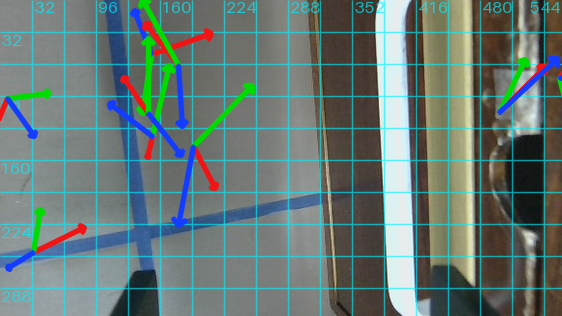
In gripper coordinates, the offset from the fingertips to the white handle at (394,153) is 2 in to the right, 1 in up and 2 in forward.
